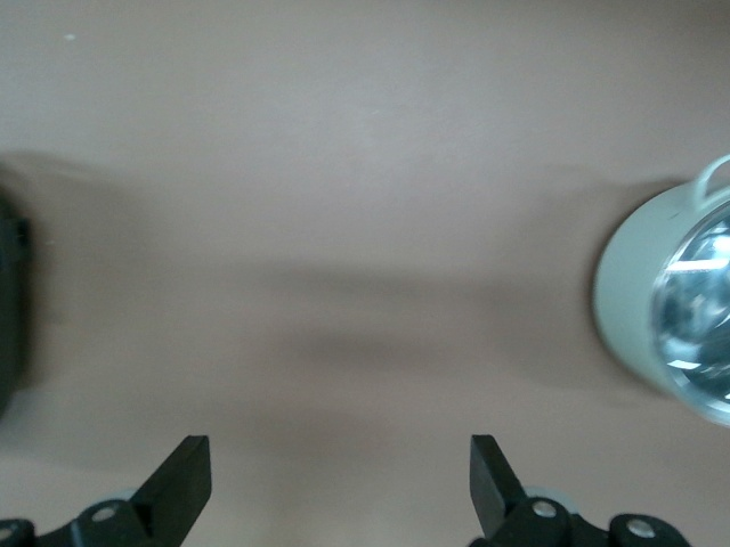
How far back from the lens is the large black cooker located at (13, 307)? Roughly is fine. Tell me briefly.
Measured from the camera, the large black cooker located at (13, 307) is 48 cm away.
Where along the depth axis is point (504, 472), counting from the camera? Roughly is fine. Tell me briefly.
Seen from the camera, point (504, 472) lies at a depth of 12 cm.
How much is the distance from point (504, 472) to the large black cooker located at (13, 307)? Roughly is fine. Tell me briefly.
Going straight from point (504, 472) to the large black cooker located at (13, 307) covers 56 cm.
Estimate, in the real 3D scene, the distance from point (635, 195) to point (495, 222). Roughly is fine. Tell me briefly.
In the real scene, point (635, 195) and point (495, 222) are separated by 16 cm, point to point.
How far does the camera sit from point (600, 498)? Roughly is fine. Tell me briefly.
In this image, the depth of point (600, 498) is roughly 56 cm.
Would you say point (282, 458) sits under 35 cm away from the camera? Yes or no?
no
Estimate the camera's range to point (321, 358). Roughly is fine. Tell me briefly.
Along the camera's viewing axis, point (321, 358) is 54 cm out.
